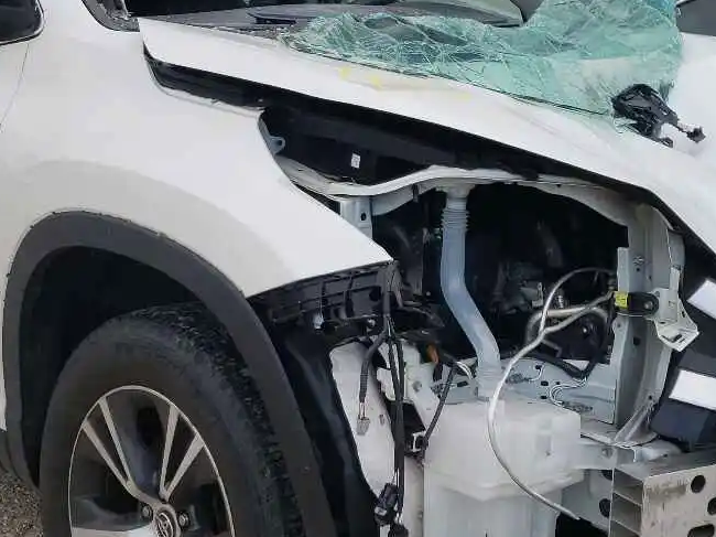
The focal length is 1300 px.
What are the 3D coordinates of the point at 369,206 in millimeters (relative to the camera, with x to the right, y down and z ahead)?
(23, -119, 2486)

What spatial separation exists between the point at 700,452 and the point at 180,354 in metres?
1.00

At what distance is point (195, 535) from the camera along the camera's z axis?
2622 millimetres

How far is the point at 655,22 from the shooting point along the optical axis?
324 cm

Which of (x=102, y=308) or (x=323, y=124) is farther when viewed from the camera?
(x=102, y=308)

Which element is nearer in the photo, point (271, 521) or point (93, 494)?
point (271, 521)

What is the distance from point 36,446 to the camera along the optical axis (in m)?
3.11

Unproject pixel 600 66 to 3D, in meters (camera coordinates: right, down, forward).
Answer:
(0.52, -0.44, 2.77)

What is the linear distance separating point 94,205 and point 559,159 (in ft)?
3.33

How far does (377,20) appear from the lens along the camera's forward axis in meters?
3.19

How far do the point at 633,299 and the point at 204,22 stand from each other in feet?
4.19

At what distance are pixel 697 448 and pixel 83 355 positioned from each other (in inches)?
51.2

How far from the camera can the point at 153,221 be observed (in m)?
2.59

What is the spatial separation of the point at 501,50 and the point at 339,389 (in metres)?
0.99

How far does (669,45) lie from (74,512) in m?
1.76

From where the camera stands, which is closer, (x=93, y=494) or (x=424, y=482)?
(x=424, y=482)

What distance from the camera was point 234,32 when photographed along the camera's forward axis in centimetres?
282

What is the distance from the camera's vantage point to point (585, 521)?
92.0 inches

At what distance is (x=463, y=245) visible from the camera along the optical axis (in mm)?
2550

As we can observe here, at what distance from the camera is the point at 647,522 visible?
2.18m

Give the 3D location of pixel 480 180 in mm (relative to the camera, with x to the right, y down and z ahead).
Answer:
(229, -165, 2408)
